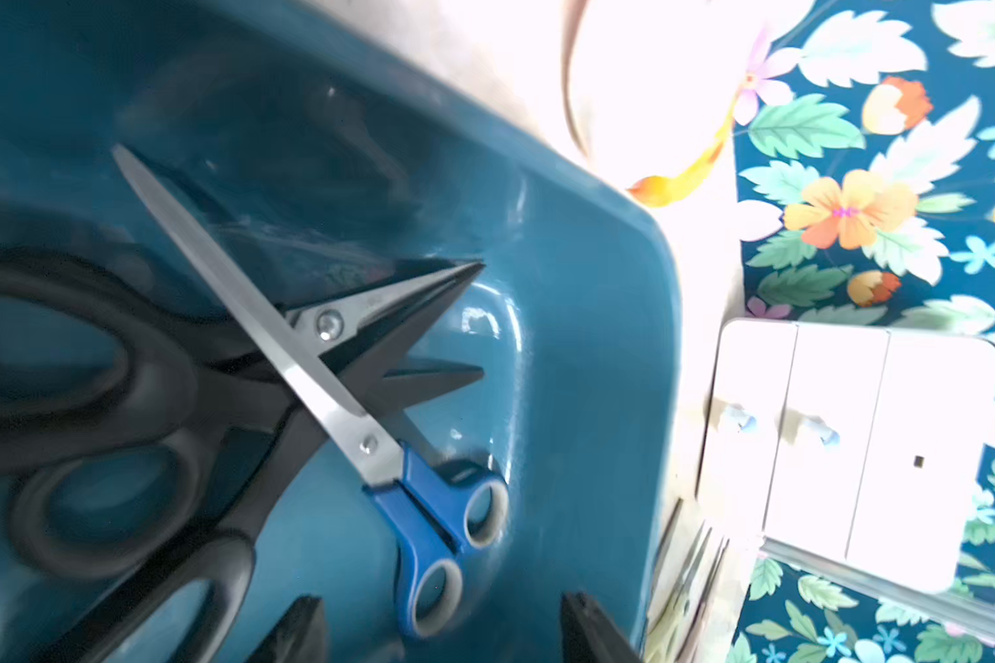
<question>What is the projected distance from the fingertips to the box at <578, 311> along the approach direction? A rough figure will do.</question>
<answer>Approx. 8 centimetres.</answer>
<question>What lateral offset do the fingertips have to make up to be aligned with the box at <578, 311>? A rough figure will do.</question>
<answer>Around 4 centimetres to the right.</answer>
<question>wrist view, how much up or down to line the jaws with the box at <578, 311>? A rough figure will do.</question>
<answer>Looks like 3 centimetres up.</answer>
